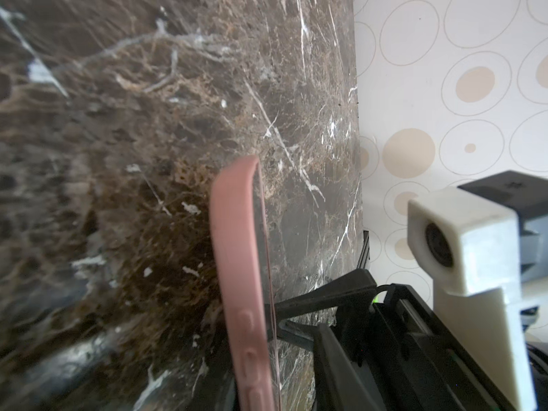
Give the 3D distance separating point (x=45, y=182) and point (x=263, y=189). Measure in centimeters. Around 10.9 cm.
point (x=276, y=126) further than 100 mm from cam Yes.
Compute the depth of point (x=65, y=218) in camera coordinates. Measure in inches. Around 2.6 in.
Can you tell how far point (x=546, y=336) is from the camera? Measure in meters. Around 0.501 m.
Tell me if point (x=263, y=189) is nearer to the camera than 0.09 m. No.
